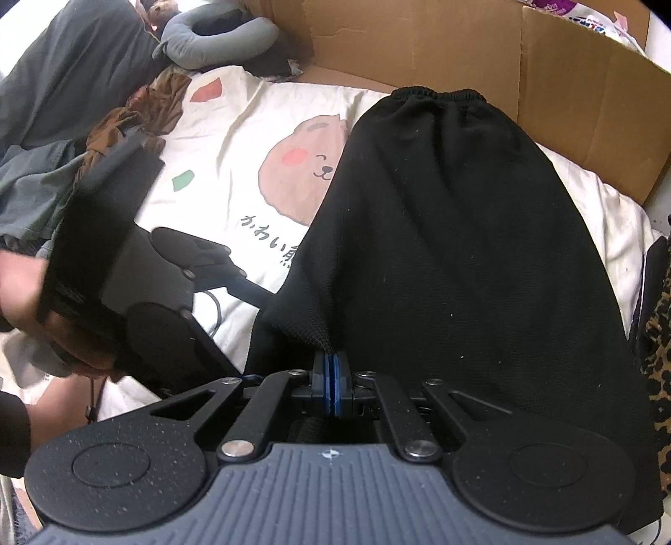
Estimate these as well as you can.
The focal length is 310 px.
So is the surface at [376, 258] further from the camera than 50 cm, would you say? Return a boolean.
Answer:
False
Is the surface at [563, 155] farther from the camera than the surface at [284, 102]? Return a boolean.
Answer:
False
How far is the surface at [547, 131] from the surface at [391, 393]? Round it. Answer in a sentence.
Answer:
That's roughly 47 cm.
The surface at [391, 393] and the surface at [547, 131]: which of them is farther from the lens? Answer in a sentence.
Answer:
It would be the surface at [547, 131].
